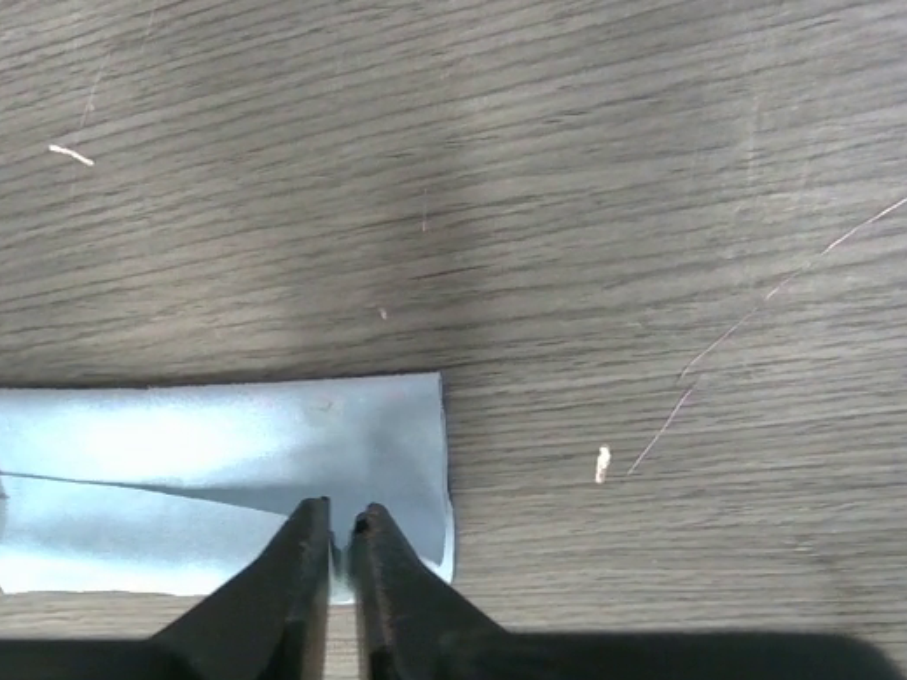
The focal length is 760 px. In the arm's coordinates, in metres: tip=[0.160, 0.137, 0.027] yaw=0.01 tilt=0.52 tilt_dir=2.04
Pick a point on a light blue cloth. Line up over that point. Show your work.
Light blue cloth: pixel (123, 490)
Spot straight below the gripper: (358, 479)
Error right in the picture ~ -0.058 m
Error up in the picture ~ -0.010 m
Picture right, in the arm's axes = (cos(yaw), sin(yaw)) = (cos(0.01), sin(0.01)) = (1.000, 0.010)
Picture up, in the arm's axes = (-sin(yaw), cos(yaw)) = (-0.010, 1.000)
Move = error right * picture right + error up * picture up = -0.058 * (1.000, 0.010) + (-0.010) * (-0.010, 1.000) = (-0.058, -0.011) m
New position = tip + move = (0.160, 0.137) + (-0.058, -0.011) = (0.102, 0.126) m
Distance to move = sqrt((-0.058)**2 + (-0.011)**2) = 0.059 m
Lined up before moving (within 0.02 m)? 0.059 >= 0.02, so no
